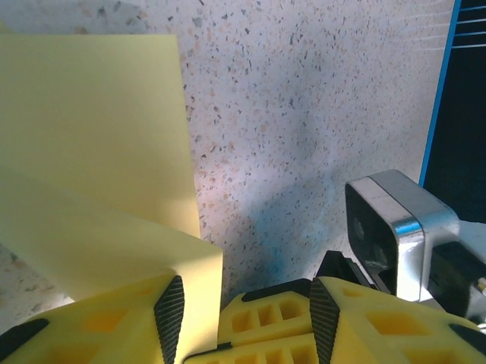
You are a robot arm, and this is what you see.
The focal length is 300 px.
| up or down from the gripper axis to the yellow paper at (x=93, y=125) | up |
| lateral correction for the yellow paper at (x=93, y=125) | left |
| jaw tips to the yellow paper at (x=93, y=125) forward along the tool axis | 0.6 in |
